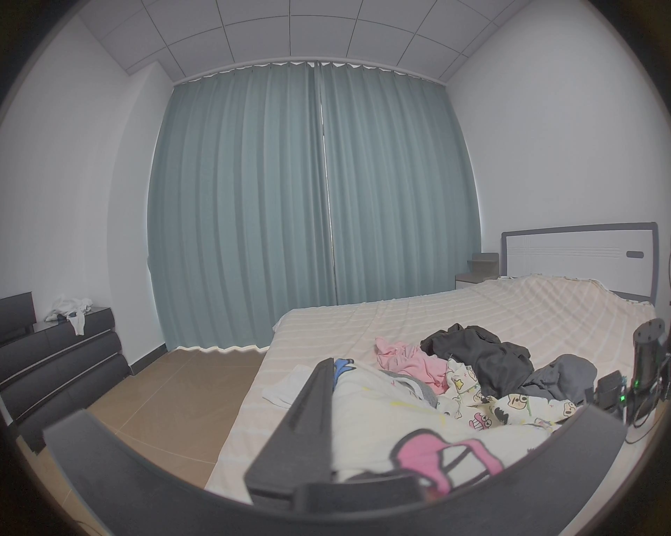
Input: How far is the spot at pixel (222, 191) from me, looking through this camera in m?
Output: ~1.29 m
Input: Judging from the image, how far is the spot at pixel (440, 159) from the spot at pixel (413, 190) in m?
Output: ~0.56 m
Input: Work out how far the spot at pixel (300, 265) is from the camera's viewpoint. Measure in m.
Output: ~1.42 m
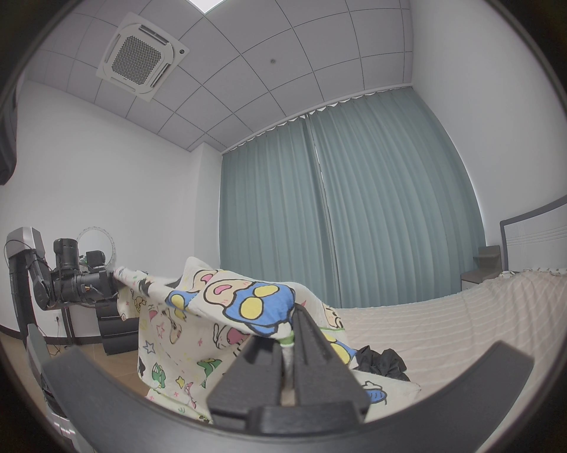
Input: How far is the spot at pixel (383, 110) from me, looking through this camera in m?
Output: ~1.45 m
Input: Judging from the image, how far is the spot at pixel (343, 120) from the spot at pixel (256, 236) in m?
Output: ~1.92 m
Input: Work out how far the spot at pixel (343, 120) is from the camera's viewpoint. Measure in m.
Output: ~1.68 m
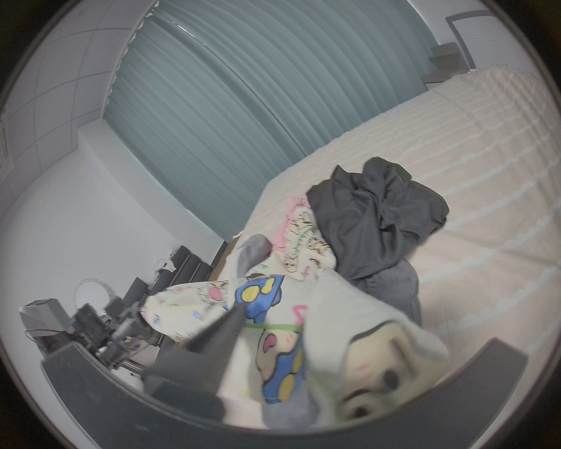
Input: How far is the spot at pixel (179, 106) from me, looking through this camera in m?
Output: ~1.09 m
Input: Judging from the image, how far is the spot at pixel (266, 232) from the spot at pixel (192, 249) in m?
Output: ~1.68 m
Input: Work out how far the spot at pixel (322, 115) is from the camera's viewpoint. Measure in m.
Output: ~1.05 m
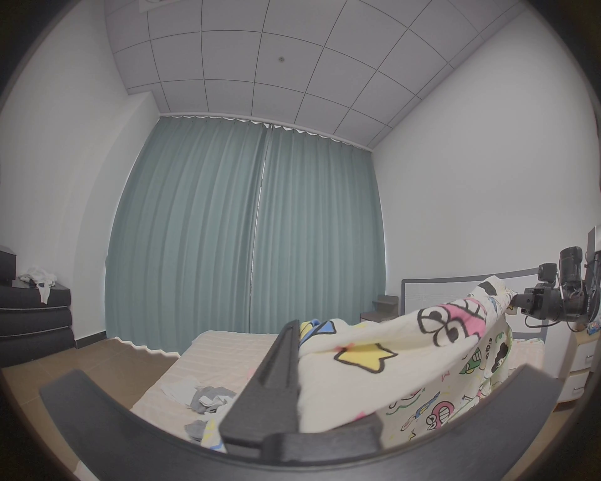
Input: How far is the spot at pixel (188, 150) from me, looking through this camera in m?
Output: ~1.57 m
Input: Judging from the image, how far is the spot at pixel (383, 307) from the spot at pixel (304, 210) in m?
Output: ~1.54 m
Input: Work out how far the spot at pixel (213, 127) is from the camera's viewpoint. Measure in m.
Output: ~1.72 m
